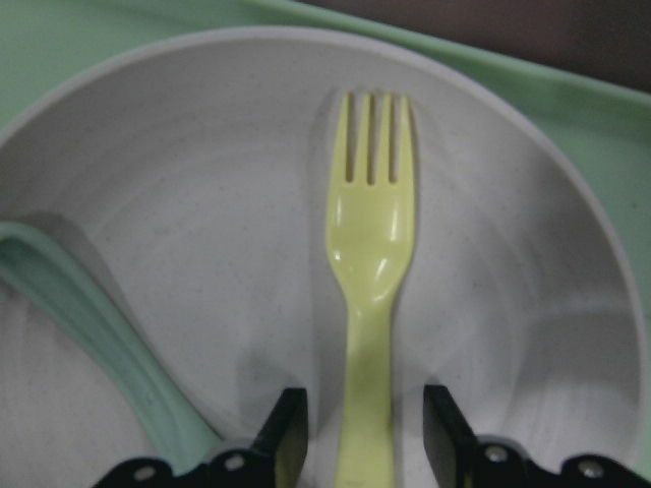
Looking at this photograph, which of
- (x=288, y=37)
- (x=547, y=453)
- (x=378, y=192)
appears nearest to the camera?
(x=288, y=37)

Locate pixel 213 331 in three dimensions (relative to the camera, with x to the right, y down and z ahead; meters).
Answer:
(-0.037, 0.028, 0.145)

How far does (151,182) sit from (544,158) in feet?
0.349

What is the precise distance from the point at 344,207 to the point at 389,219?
0.013m

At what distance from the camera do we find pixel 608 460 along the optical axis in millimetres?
107

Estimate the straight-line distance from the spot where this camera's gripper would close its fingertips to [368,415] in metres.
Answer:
0.018

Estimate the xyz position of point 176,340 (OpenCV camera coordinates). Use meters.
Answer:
(-0.048, 0.031, 0.145)

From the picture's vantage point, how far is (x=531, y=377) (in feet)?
0.495

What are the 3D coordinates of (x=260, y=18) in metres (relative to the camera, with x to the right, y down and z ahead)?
(-0.020, -0.062, 0.131)

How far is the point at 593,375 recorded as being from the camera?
0.453 ft

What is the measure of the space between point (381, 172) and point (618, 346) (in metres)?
0.081

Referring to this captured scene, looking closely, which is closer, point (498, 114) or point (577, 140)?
point (498, 114)

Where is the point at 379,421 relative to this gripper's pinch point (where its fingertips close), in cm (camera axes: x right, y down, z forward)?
(0.4, -0.5, -1.6)

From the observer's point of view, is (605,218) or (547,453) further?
(547,453)

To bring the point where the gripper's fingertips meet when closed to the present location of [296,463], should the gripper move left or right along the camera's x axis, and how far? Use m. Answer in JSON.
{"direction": "left", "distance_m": 0.020}

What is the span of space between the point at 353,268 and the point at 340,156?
3.2cm

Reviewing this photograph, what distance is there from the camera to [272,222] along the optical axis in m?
0.140

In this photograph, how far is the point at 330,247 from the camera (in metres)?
0.135

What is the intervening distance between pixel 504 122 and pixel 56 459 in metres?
0.167

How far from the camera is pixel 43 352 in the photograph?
0.144 metres

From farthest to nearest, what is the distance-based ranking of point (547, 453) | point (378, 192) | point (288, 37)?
1. point (547, 453)
2. point (378, 192)
3. point (288, 37)

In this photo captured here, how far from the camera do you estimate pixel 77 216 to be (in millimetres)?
135

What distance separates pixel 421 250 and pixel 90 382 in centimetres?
11.1

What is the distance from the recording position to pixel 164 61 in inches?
4.35

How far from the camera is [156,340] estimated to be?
14.5cm
